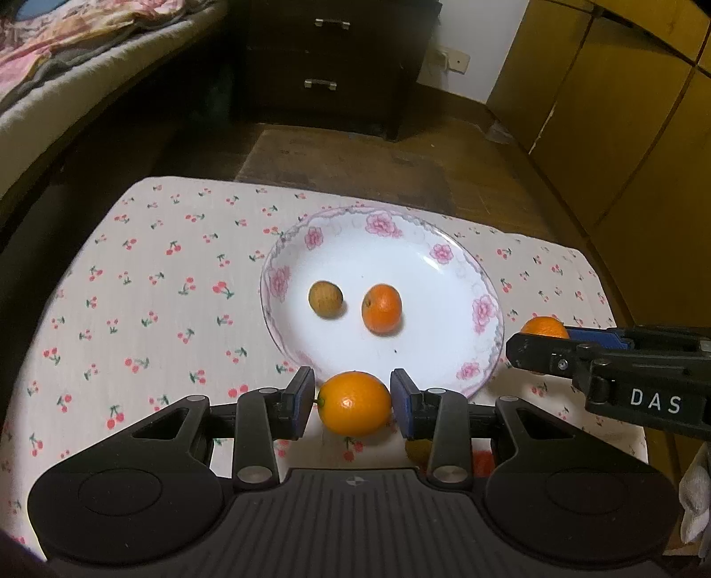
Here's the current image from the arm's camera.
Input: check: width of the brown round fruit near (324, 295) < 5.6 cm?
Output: yep
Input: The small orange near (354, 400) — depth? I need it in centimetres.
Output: About 14.1 cm.
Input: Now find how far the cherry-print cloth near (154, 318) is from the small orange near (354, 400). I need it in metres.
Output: 0.177 m or so.
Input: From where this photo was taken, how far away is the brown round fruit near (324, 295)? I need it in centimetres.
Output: 23.8 cm or so.
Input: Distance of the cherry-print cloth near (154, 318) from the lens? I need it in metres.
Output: That's 0.223 m.
